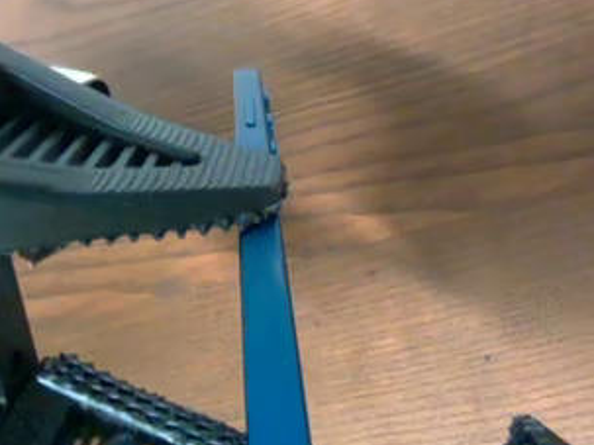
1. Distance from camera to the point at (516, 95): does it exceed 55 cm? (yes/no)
no
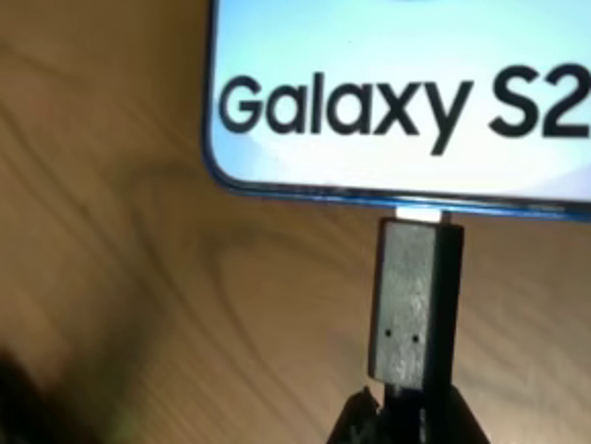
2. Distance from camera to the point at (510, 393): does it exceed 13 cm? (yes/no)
yes
